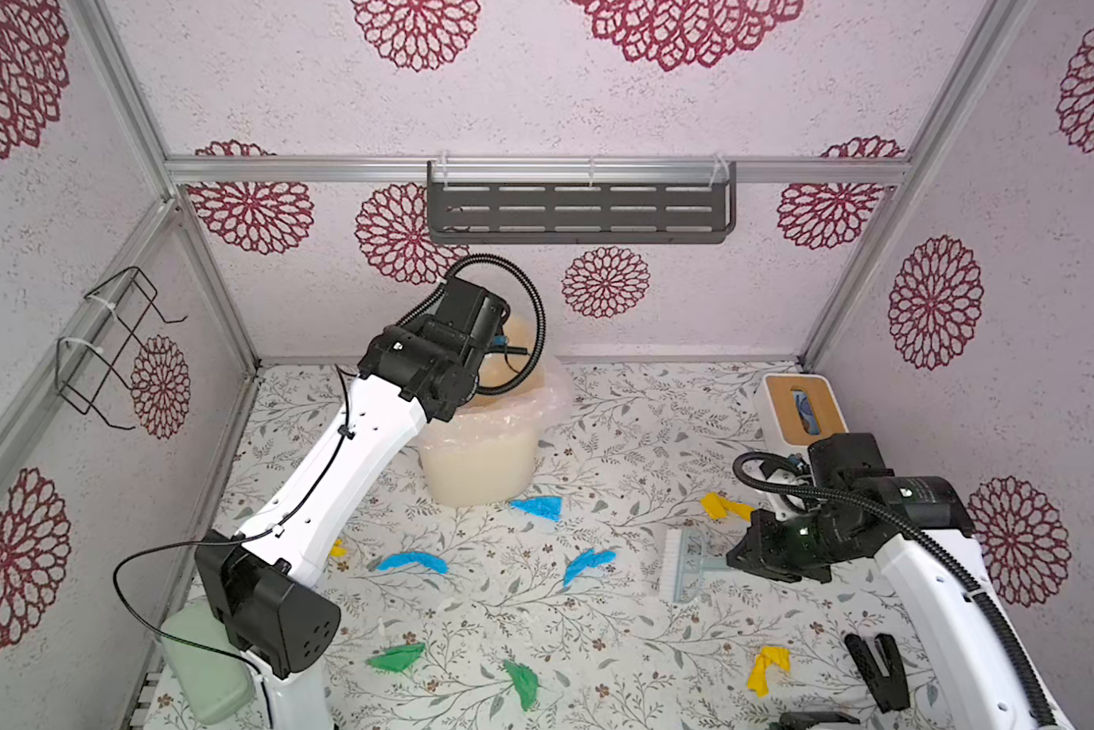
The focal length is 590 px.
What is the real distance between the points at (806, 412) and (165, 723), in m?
1.144
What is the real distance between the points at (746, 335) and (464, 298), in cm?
86.7
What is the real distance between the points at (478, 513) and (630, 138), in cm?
65.2
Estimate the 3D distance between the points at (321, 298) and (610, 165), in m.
0.594
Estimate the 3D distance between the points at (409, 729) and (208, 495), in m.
0.574
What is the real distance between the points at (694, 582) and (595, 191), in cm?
64.3
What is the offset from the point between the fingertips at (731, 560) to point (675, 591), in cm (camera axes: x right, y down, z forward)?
-4.9, 6.1, 7.6
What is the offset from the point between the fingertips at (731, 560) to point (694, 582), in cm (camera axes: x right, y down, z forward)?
0.9, 7.7, 17.8
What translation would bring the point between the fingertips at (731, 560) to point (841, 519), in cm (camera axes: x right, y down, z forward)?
2.5, -8.8, -20.3
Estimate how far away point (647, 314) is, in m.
1.205
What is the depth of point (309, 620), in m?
0.482
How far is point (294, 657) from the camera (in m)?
0.488
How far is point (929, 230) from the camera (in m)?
0.938
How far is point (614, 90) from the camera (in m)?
0.868
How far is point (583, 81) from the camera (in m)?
0.856
